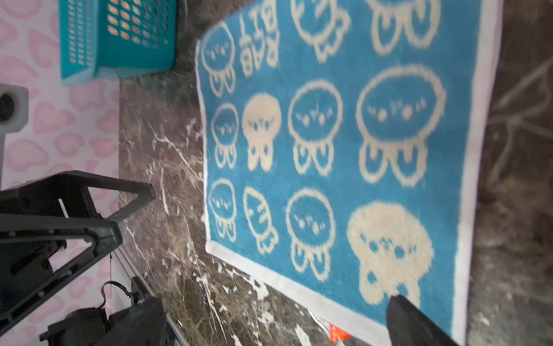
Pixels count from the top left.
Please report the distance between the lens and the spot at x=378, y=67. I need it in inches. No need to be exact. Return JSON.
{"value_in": 6}
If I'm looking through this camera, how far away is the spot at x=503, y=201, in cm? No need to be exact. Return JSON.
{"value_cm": 12}
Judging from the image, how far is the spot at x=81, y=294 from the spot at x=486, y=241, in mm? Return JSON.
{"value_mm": 892}
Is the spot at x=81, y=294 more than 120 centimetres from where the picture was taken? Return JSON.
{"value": false}
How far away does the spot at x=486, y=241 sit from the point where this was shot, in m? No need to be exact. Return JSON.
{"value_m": 0.13}
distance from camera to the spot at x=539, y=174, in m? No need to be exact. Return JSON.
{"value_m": 0.11}
